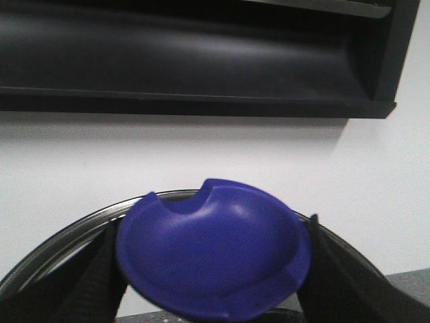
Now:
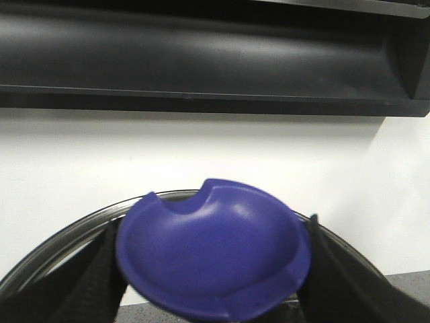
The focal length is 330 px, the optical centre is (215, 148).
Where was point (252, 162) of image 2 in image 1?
[216, 167]
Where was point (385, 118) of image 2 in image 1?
[349, 119]
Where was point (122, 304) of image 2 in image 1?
hidden
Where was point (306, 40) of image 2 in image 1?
[266, 41]
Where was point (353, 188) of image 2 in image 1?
[319, 191]
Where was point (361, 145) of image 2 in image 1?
[326, 147]
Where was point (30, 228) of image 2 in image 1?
out of view
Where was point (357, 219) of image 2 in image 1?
[324, 222]
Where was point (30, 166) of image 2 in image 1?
out of view
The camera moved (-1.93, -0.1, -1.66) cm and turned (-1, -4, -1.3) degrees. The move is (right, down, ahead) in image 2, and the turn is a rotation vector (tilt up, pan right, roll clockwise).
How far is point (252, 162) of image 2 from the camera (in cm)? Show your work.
Same point in image 1: (216, 167)
Lens distortion: small
With the camera's turn undone = (216, 167) rotated by (1, 4, 1.3) degrees = (239, 162)
Parallax in x = 239 - 252 = -13 px
Pixels from centre = 239 - 215 = 24 px
Depth = (focal length · move right - pixels from centre · move ahead) / parallax = (330 · (-1.93) - 24 · (-1.66)) / (-13) = (-636.9 - (-39.84)) / (-13) = -597.06 / (-13) = 45.9 cm
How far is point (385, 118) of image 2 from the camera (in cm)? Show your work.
Same point in image 1: (349, 119)
Lens distortion: small
With the camera's turn undone = (349, 119) rotated by (1, 4, 1.3) degrees = (378, 116)
Parallax in x = 378 - 385 = -7 px, too small to triangulate
Estimated depth ≈ 49.2 cm
